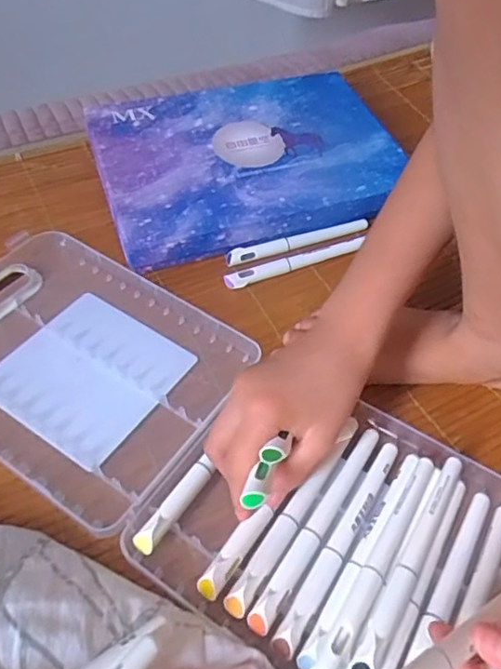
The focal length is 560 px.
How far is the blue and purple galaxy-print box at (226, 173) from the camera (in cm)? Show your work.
Edges: (106, 195), (388, 130)
Real size: about 26.5 cm
Apparent size = sqrt((388 - 106)^2 + (195 - 130)^2) = 289 px
Depth = focal length * real size / apparent size = 560 * 26.5 / 289 = 51.3 cm
